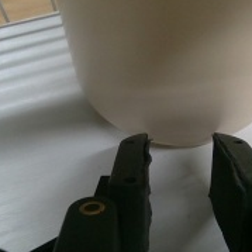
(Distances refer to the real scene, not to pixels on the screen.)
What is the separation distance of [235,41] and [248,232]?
0.048 metres

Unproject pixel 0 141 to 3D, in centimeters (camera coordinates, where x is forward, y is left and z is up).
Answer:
(12.7, 5.0, -0.6)

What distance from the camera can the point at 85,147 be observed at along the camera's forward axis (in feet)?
0.402

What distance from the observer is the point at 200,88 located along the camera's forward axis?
9.2 cm

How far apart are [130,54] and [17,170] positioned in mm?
66

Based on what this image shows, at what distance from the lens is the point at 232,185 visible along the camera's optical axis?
74 mm

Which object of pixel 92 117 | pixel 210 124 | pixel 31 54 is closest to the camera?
pixel 210 124

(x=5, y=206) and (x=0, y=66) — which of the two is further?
(x=0, y=66)

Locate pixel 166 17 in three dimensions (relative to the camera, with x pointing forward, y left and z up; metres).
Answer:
(0.073, -0.010, 0.025)

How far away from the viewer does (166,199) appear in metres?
0.110

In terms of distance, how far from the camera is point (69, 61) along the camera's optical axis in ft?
0.478

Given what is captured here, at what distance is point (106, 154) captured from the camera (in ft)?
0.395

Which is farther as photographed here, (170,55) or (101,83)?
(101,83)

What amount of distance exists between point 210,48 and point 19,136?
0.085m

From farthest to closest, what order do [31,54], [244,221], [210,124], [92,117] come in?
[31,54] > [92,117] > [210,124] > [244,221]

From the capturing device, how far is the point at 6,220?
11.0 cm

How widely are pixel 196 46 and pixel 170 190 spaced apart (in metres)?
0.055

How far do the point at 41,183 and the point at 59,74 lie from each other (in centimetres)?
5.2

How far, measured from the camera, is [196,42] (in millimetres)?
77

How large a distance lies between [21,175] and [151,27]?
7.6 cm

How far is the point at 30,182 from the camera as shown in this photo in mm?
117

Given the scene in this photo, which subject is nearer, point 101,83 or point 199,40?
point 199,40

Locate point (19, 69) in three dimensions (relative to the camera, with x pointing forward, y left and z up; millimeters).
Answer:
(145, 48, 26)
